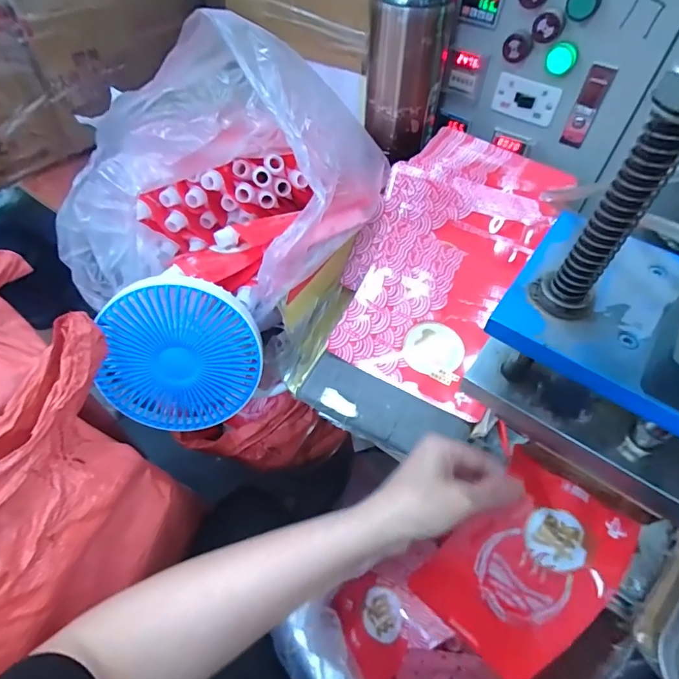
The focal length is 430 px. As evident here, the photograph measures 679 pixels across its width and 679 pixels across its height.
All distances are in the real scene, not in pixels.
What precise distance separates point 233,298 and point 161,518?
25.2 centimetres

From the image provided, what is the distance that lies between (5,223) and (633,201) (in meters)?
1.277

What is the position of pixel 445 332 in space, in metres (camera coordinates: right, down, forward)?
(0.116, -0.008, 0.478)

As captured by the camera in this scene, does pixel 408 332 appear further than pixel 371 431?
Yes

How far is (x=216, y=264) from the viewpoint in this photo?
0.494 meters

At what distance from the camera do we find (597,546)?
34.6 centimetres

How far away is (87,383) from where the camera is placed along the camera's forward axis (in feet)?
1.250

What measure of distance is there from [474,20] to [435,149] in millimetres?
141

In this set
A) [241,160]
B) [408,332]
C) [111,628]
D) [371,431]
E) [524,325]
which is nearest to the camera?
[524,325]

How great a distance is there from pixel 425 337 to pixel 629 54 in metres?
0.346

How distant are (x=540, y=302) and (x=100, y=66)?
31.06 inches

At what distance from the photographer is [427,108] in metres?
0.531

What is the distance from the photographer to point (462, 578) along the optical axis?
0.346m

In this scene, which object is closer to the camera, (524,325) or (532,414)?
(524,325)

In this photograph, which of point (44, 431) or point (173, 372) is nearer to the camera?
point (44, 431)

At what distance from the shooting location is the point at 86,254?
0.495 metres

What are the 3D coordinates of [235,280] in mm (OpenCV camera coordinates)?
(-112, -63, 467)

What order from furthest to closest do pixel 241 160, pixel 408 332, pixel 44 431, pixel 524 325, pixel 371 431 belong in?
pixel 241 160 → pixel 408 332 → pixel 371 431 → pixel 44 431 → pixel 524 325

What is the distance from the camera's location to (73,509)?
1.179ft

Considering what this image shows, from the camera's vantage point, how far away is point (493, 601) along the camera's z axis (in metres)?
0.344

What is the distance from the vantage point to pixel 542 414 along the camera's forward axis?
1.011ft

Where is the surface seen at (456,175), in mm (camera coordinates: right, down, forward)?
(141, -197, 525)

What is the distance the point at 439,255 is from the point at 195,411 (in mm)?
331
